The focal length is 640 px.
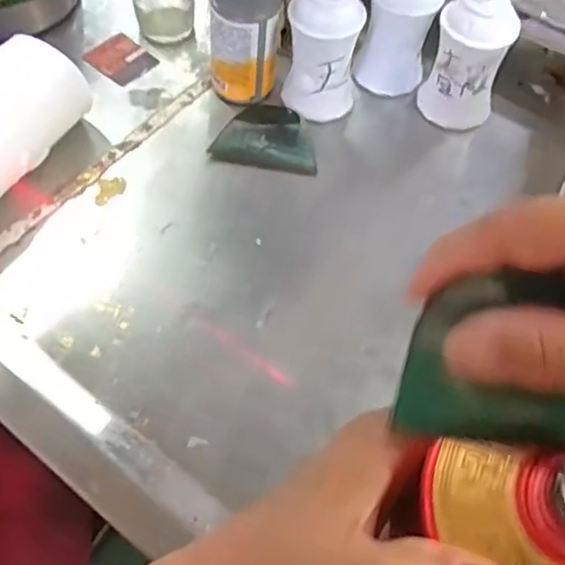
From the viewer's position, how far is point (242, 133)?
1.643ft

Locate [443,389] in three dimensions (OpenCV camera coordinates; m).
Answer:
(0.054, 0.036, 0.218)

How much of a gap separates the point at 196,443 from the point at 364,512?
17.7cm

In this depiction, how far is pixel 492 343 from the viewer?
0.650ft

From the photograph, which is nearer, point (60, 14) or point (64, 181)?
point (64, 181)

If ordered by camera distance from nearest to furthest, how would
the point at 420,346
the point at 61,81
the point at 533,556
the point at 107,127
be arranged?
1. the point at 533,556
2. the point at 420,346
3. the point at 61,81
4. the point at 107,127

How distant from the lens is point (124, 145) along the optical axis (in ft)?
1.62

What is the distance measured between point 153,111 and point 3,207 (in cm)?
14.0

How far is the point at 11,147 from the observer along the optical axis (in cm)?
42.7

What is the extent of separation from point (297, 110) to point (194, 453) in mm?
278

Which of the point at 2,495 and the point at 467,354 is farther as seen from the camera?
the point at 2,495

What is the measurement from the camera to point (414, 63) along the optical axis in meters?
0.52

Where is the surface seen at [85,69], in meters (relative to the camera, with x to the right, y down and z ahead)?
(-0.166, -0.180, 0.532)

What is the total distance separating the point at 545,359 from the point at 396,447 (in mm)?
62

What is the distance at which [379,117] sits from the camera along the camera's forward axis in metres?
0.54

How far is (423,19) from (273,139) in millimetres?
149

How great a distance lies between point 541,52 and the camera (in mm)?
523

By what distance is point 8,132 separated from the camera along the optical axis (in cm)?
42.6

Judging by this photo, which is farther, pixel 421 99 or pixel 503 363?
pixel 421 99

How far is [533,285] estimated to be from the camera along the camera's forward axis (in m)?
0.21

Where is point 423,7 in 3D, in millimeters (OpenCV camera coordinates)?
(105, -206, 470)

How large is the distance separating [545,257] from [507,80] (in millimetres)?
426

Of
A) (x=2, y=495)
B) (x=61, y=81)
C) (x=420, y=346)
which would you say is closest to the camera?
(x=420, y=346)
